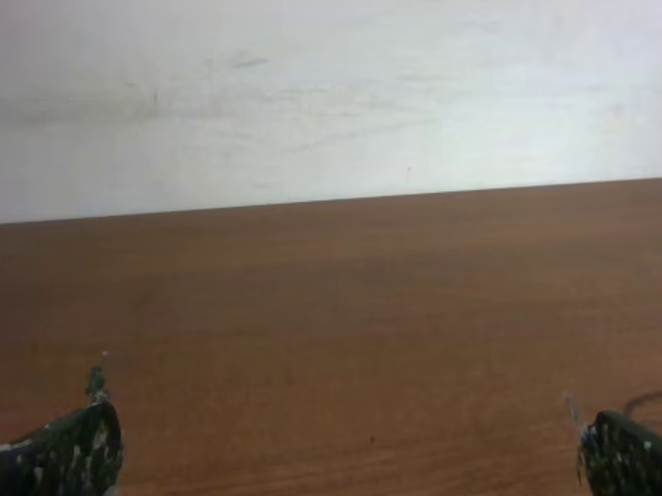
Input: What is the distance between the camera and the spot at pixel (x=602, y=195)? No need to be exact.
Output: Somewhere near 60cm.
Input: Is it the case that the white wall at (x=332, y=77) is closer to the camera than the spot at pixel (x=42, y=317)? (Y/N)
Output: N
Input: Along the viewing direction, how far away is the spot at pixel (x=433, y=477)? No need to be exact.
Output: I'd estimate 27cm.
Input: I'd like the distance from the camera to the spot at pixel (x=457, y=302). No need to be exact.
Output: I'd say 42cm.
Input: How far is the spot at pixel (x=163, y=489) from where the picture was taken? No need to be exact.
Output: Roughly 28cm.
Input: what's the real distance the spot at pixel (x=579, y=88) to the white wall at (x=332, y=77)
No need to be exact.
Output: My estimate is 30cm.
